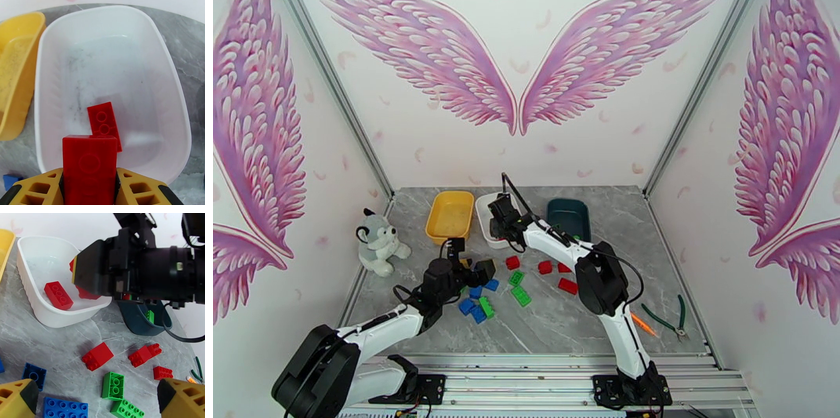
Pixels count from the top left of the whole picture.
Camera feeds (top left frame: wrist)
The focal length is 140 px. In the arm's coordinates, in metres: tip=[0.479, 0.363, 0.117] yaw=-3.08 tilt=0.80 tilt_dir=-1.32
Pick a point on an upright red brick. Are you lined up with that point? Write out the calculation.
Upright red brick: pixel (89, 158)
Where the gripper would land if it went straight down: (91, 173)
Error right in the image ≈ 0.003 m
Error up in the image ≈ 0.013 m
Image right, in the arm's axes = (cos(yaw), sin(yaw)) = (cos(-3.08), sin(-3.08)) = (-0.998, -0.062)
Image up, in the arm's axes = (-sin(yaw), cos(yaw)) = (0.062, -0.998)
Move = error right × image right + error up × image up = 0.003 × (-0.998, -0.062) + 0.013 × (0.062, -0.998) = (-0.002, -0.013) m
New position = tip + move = (0.479, 0.363) + (-0.002, -0.013) = (0.477, 0.350) m
Distance to move = √((-0.002)² + (-0.013)²) = 0.013 m
Lined up (within 0.02 m)? 0.013 < 0.02, so yes
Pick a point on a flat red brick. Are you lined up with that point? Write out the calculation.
Flat red brick: pixel (103, 121)
Where the gripper would land if it went straight down: (91, 173)
Error right in the image ≈ 0.002 m
Error up in the image ≈ 0.050 m
Image right, in the arm's axes = (cos(yaw), sin(yaw)) = (cos(-3.08), sin(-3.08)) = (-0.998, -0.062)
Image up, in the arm's axes = (-sin(yaw), cos(yaw)) = (0.062, -0.998)
Move = error right × image right + error up × image up = 0.002 × (-0.998, -0.062) + 0.050 × (0.062, -0.998) = (0.001, -0.050) m
New position = tip + move = (0.479, 0.363) + (0.001, -0.050) = (0.480, 0.313) m
Distance to move = √(0.001² + (-0.050)²) = 0.050 m
Lined up (within 0.02 m)? 0.050 ≥ 0.02, so no
